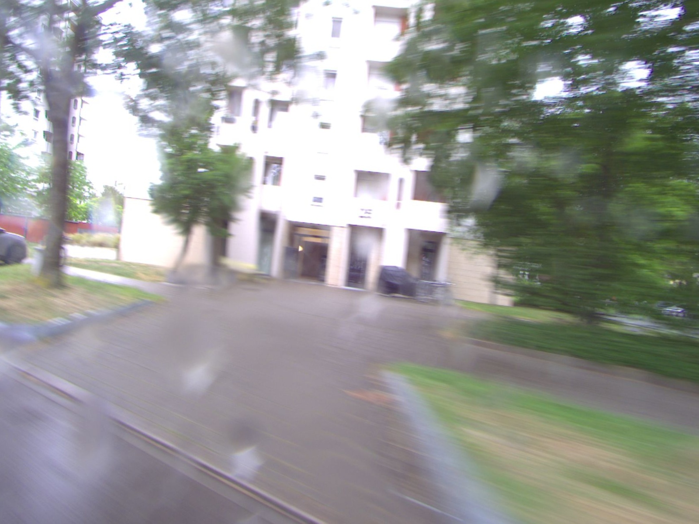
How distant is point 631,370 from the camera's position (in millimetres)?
7366

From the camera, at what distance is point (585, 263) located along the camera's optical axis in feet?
27.2

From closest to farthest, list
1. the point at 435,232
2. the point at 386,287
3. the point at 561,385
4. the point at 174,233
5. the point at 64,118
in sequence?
the point at 561,385
the point at 64,118
the point at 174,233
the point at 386,287
the point at 435,232

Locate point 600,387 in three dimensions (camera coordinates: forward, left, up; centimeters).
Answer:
(647, -375, -181)

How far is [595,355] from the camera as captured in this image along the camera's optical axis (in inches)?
301

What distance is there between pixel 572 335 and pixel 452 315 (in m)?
6.32

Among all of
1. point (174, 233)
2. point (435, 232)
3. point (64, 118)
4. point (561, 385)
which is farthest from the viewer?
point (435, 232)

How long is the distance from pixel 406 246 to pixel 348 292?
4.08 m

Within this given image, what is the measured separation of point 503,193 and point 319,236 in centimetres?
1728

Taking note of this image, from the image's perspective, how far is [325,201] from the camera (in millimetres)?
22301

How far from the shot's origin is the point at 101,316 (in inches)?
283

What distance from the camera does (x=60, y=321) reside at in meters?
6.16

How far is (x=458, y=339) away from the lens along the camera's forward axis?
8.98 metres

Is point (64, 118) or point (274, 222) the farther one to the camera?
point (274, 222)

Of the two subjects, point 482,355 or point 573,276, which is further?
point 573,276

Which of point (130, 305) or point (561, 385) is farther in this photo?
point (130, 305)

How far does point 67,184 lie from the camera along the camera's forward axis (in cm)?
800

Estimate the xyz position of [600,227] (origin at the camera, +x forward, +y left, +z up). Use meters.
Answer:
(8.01, -4.59, 0.60)

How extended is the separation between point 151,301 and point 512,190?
7.81 meters

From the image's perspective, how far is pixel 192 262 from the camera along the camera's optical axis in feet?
68.1

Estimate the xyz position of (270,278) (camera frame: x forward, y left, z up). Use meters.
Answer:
(20.84, 3.85, -0.76)

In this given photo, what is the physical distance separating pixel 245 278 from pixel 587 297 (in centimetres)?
1437

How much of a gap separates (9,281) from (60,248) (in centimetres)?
203
